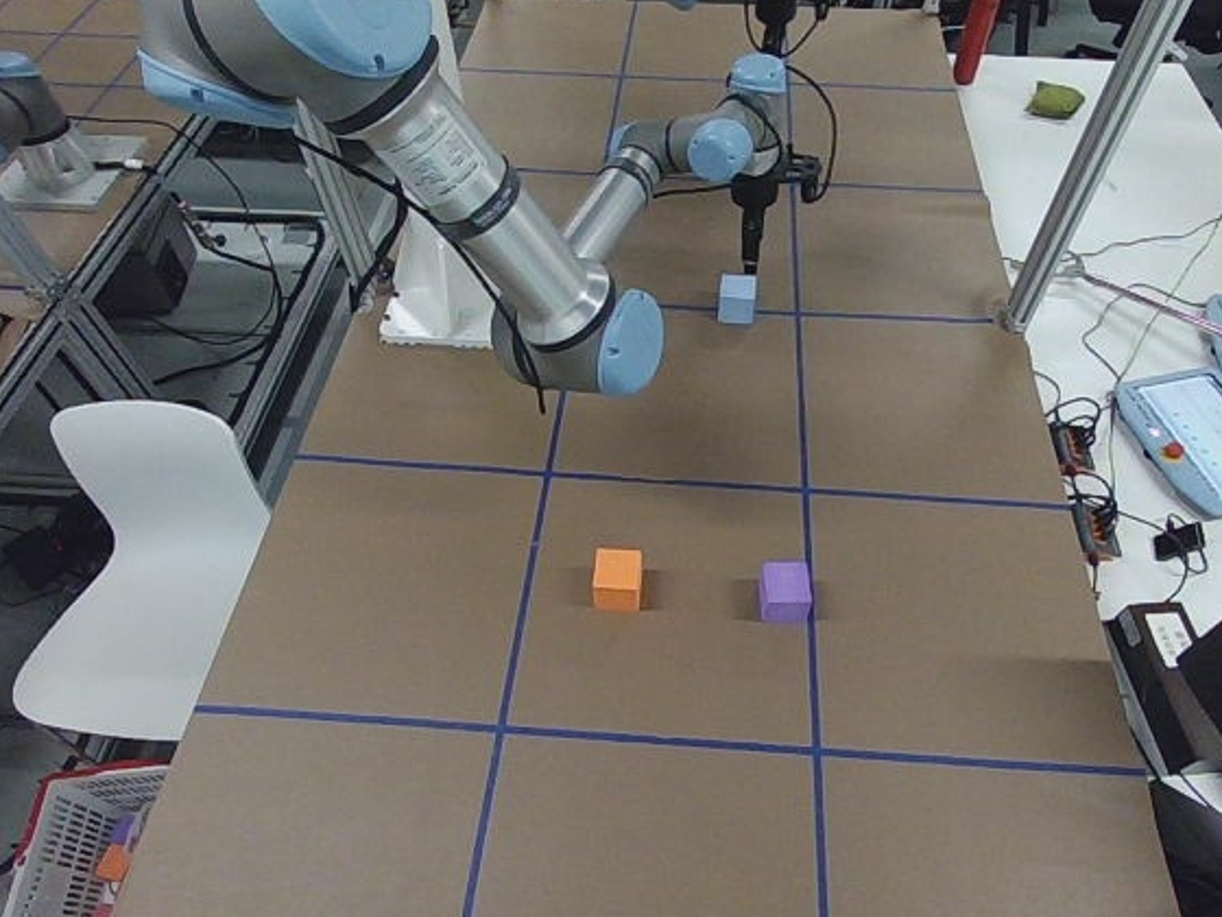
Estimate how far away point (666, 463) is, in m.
1.26
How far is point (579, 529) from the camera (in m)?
1.19
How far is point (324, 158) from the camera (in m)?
1.22
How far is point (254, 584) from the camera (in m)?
1.14
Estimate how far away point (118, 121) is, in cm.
186.1
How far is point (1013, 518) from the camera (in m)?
1.20
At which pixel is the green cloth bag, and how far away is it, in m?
(1050, 99), 2.014 m
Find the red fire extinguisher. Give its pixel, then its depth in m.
(978, 22), 2.008 m
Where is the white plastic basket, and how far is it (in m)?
(88, 819), 1.664 m
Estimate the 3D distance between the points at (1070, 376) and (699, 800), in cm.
108.2
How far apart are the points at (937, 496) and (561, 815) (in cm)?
71.2
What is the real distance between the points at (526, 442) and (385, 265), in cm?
44.3
